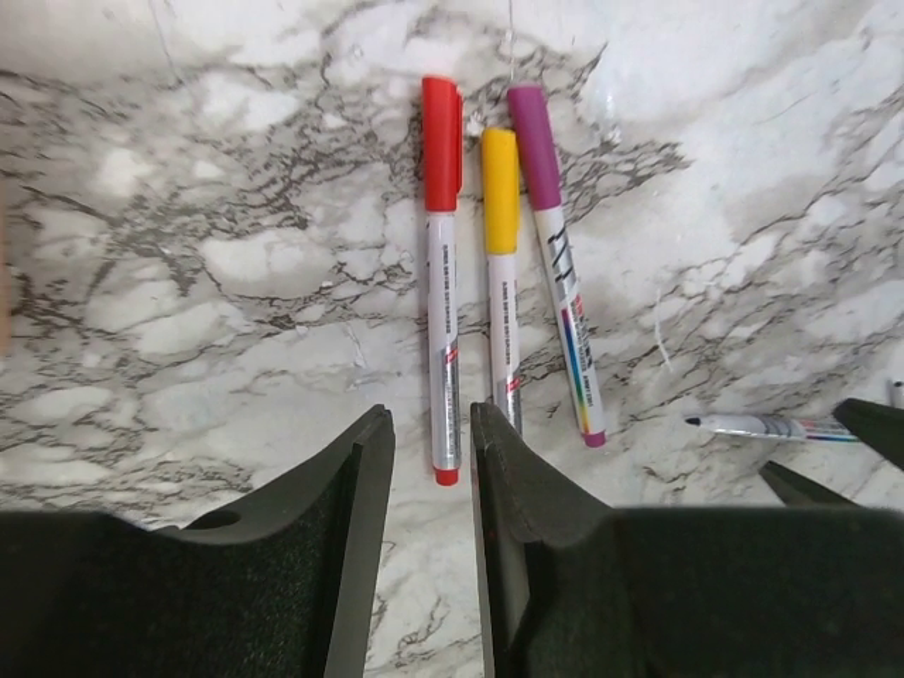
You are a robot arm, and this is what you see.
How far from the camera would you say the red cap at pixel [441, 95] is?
Looking through the camera, the red cap at pixel [441, 95] is about 17.4 cm away.
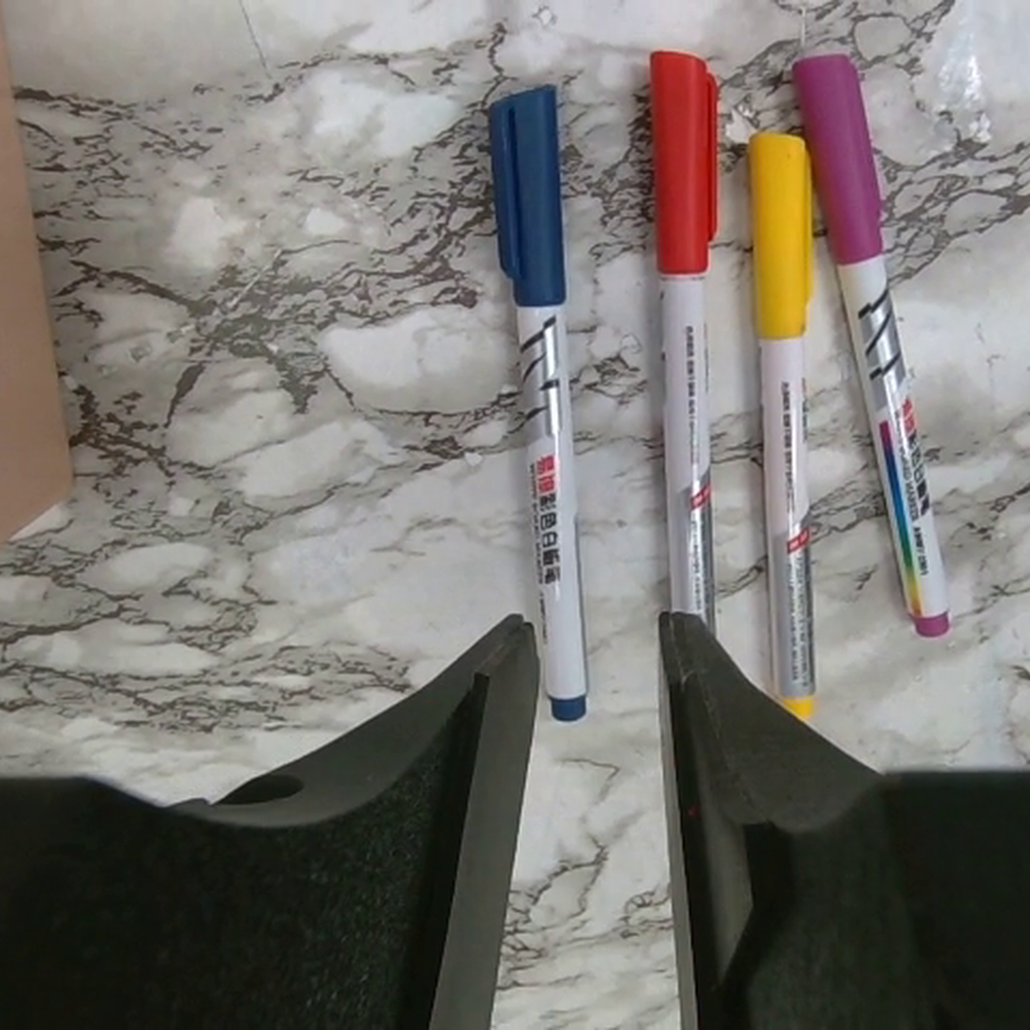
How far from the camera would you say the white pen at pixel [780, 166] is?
Looking through the camera, the white pen at pixel [780, 166] is about 17.1 cm away.
